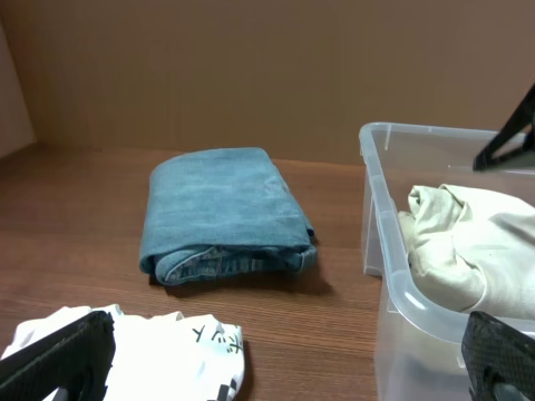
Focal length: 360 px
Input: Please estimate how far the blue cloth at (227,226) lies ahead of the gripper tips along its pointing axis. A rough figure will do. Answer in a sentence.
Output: The approach-axis offset between the TCP and the blue cloth at (227,226) is 24 centimetres.
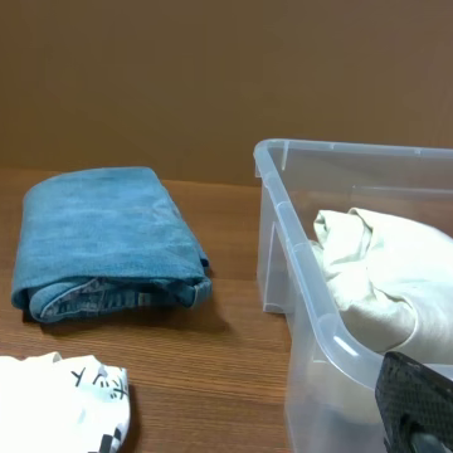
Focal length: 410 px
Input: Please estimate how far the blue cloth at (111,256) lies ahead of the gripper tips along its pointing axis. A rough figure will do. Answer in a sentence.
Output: The approach-axis offset between the TCP and the blue cloth at (111,256) is 23 centimetres.
